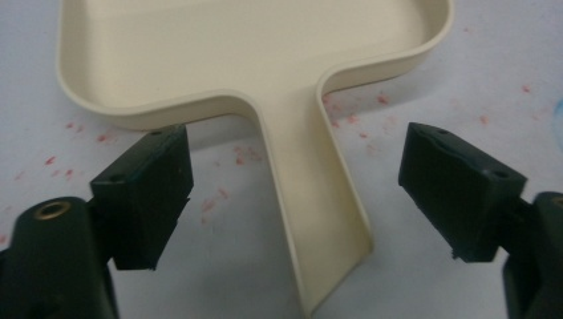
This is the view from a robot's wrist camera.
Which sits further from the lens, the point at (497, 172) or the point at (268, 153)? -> The point at (268, 153)
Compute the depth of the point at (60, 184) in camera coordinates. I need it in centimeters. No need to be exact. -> Approximately 12 centimeters
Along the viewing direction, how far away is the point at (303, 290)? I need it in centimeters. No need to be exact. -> Approximately 10 centimeters
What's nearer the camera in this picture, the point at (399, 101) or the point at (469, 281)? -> The point at (469, 281)
